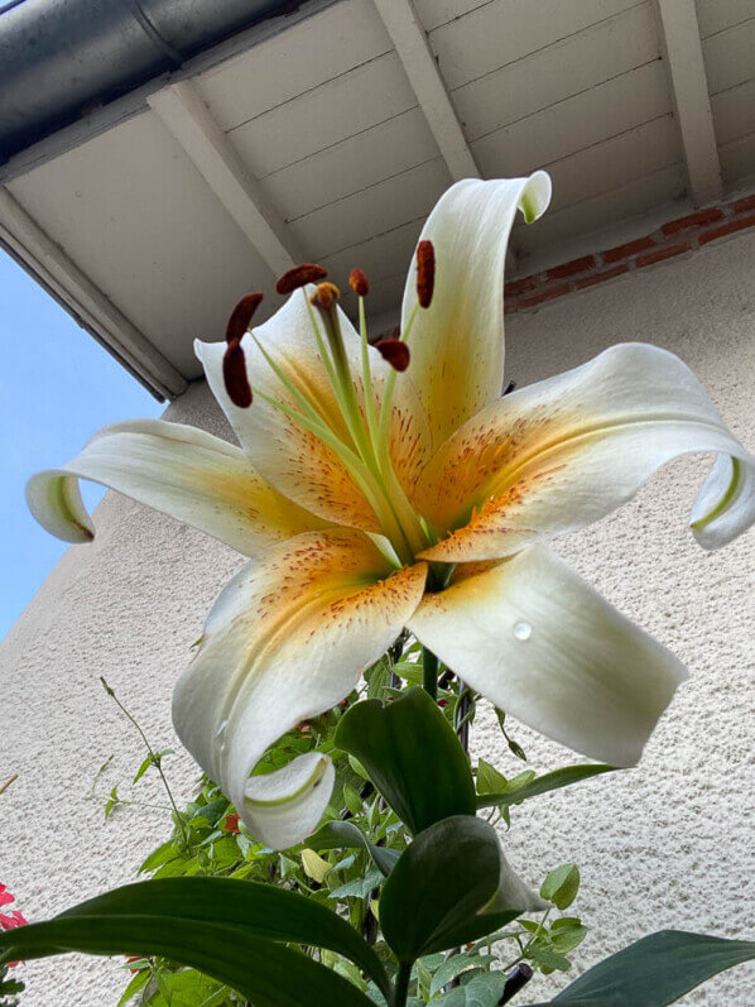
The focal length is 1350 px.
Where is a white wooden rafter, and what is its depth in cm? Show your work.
Pixel: (226, 174)
Opposite edges: (166, 89), (289, 268)
Apparent size = sqrt((289 - 166)^2 + (268 - 89)^2) = 217 px
True size ≈ 57.1 cm
Depth = focal length * true size / apparent size = 1350 * 57.1 / 217 = 355.2 cm
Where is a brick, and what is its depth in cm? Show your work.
Pixel: (693, 220)
Opposite edges: (662, 230), (722, 211)
Apparent size = sqrt((722 - 662)^2 + (230 - 211)^2) = 63 px
True size ≈ 17.4 cm
Depth = focal length * true size / apparent size = 1350 * 17.4 / 63 = 372.9 cm
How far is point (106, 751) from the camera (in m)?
2.825
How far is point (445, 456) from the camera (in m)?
1.627
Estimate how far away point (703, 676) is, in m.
2.270
